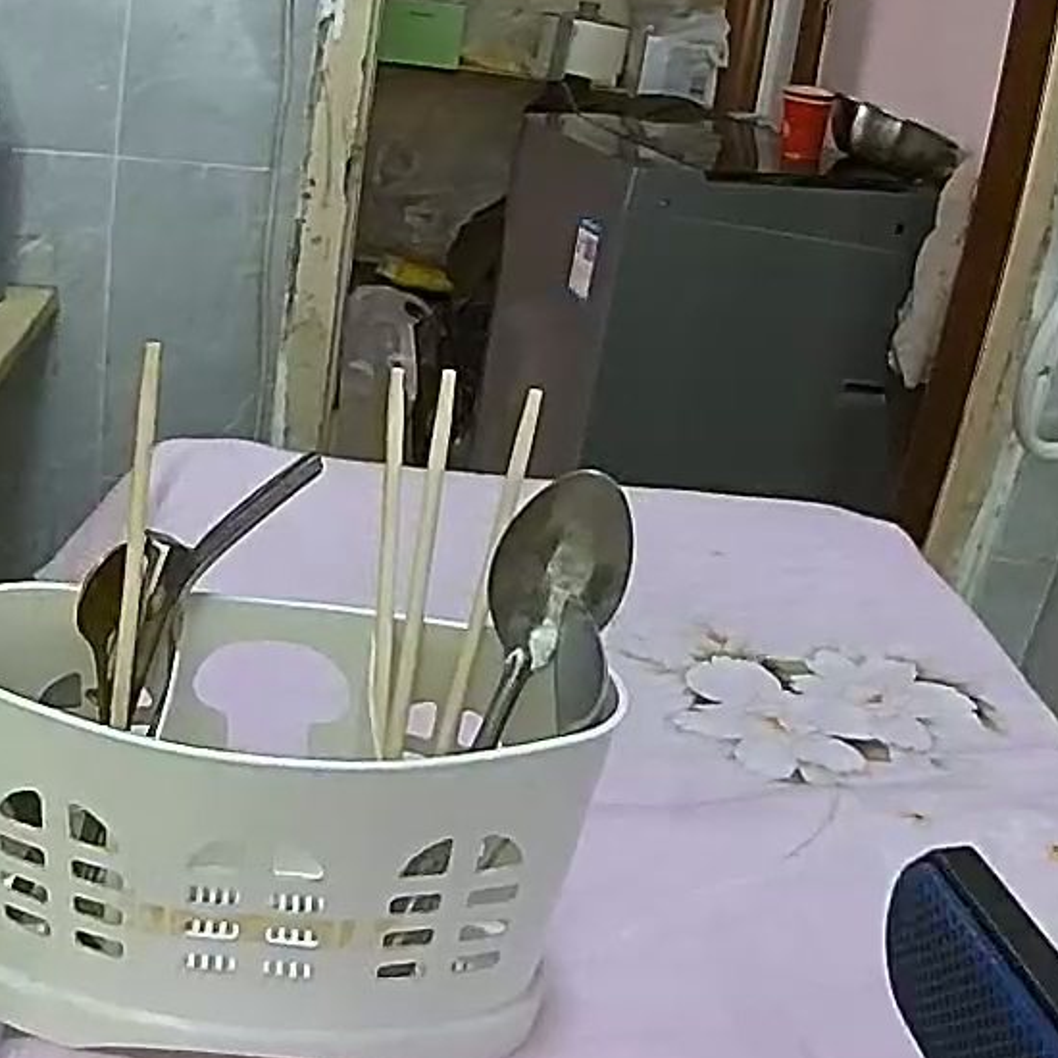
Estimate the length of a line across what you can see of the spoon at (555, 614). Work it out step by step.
Actual size ≈ 3.2 cm
Endpoints: (490, 596), (601, 628)
Apparent size = sqrt((601 - 490)^2 + (628 - 596)^2) = 116 px
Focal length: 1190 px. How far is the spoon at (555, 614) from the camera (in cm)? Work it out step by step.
Distance = focal length * actual size / apparent size = 1190 * 3.2 / 116 = 32.8 cm
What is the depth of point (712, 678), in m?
0.578
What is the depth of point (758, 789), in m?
0.495
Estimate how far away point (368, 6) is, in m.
0.930
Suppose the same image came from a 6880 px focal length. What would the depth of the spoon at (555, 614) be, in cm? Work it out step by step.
Distance = focal length * actual size / apparent size = 6880 * 3.2 / 116 = 189.8 cm
